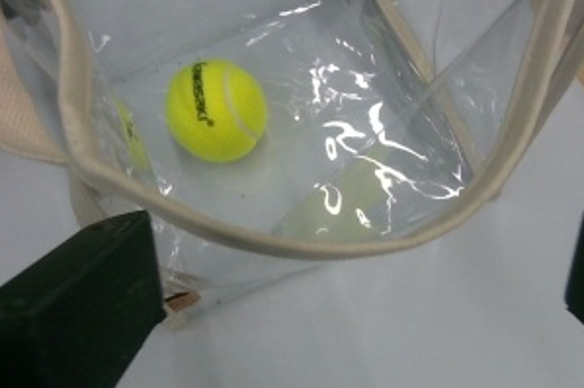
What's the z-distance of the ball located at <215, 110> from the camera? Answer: 27.2 centimeters, roughly.
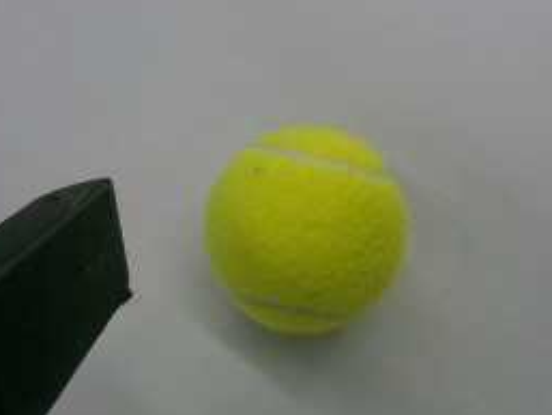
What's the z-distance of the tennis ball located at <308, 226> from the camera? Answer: 12.7 centimeters, roughly.
